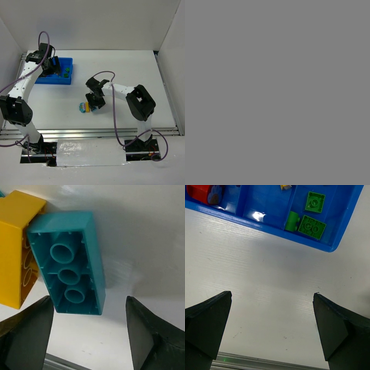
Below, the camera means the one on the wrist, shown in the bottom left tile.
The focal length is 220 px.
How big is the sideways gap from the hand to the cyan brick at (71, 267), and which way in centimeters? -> 0.8 cm to the left
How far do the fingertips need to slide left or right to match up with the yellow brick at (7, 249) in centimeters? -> 3.8 cm to the left
